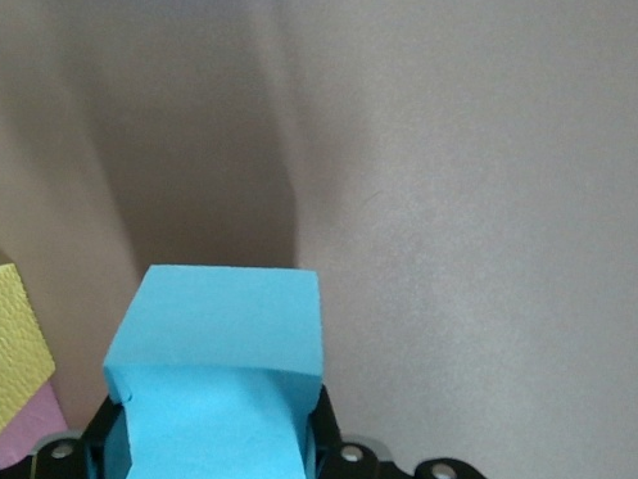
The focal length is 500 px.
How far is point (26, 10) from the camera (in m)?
0.194
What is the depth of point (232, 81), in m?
0.192
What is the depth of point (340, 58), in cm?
18.4
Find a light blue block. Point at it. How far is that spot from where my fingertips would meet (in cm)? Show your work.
Where the fingertips would meet: at (220, 424), depth ≈ 16.4 cm
Light blue block: at (215, 358), depth ≈ 13.2 cm
Forward = object depth - fingertip depth = 13.2 - 16.4 = -3.2 cm
Right of the fingertips ≈ 0.1 cm
Down from the fingertips ≈ -3.0 cm
Straight-line distance = sqrt(forward^2 + right^2 + down^2) = sqrt((-3.2)^2 + 0.1^2 + (-3.0)^2) = 4.4 cm
